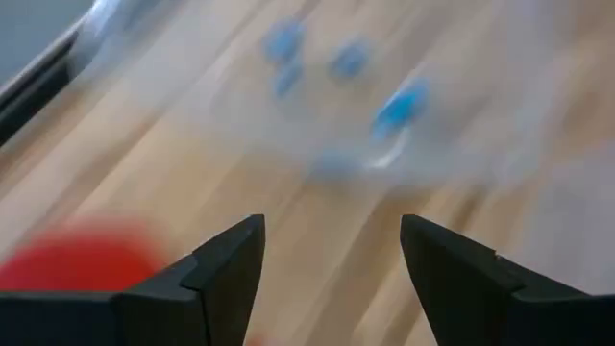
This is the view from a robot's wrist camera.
how far away is the spot at (457, 83) from the camera in this shot
Depth: 34.5 centimeters.
How far off is the spot at (160, 180) from whoever took this picture?
Depth: 29.2 centimeters.
Of the two, the spot at (578, 226) and the spot at (29, 249), which is closest to the camera?
The spot at (29, 249) sits closer.
Guess how far the spot at (86, 120) is from the lens.
Maybe 29.9 centimeters.
For this image, determine the depth of the spot at (323, 89).
Close to 32.9 centimeters.
Camera-to-spot at (382, 111) range?
32.8 centimeters, roughly.
Estimate the true distance between the spot at (457, 83) and the spot at (323, 89).
About 15.2 centimeters, straight-line.
